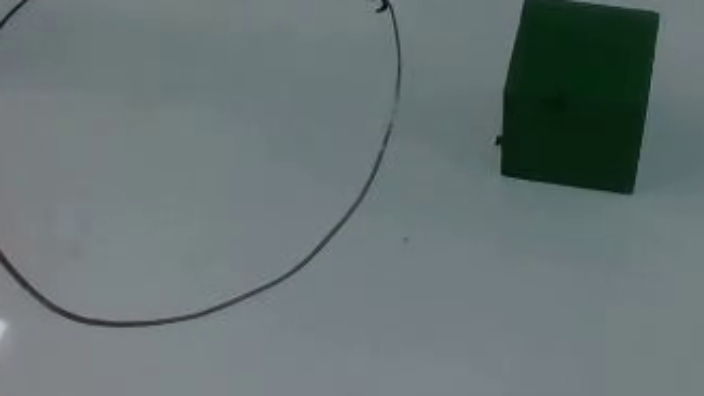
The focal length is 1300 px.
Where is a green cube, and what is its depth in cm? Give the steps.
Position in the image: (576, 93)
Opposite edges: (563, 186), (589, 3)
Span in pixels = √((589 - 563)² + (186 - 3)²) = 185 px
Real span ≈ 6.7 cm
Depth = focal length · real span / span in pixels = 1300 · 6.7 / 185 = 47.1 cm
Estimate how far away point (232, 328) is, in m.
0.45
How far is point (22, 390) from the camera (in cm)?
43.8
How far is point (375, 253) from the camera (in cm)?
46.5
